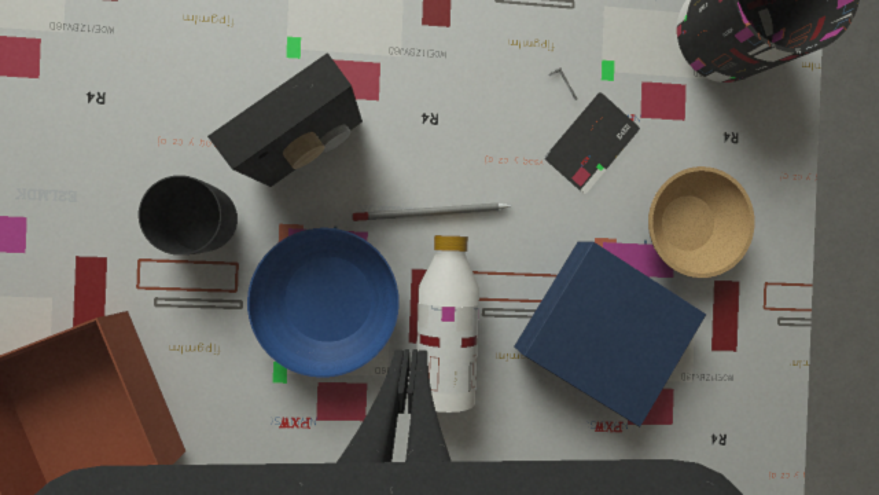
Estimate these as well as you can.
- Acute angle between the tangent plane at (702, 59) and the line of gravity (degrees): 4
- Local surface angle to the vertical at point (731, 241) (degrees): 44
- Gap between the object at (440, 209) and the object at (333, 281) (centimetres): 2
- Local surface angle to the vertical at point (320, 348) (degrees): 57
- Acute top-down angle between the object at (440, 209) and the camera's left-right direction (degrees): 4
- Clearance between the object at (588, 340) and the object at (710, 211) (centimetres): 2
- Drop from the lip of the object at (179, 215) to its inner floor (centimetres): 4
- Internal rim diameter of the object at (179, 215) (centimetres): 6
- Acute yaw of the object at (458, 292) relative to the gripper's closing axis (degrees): 87
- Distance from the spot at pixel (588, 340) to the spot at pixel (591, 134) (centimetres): 20
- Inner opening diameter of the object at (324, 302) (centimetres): 12
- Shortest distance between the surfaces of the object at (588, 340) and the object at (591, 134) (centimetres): 5
